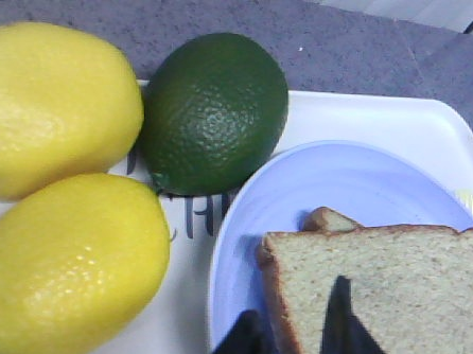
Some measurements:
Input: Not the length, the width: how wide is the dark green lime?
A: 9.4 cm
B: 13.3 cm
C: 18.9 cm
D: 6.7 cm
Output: D
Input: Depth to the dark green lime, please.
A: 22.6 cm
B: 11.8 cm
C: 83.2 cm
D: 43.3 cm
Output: A
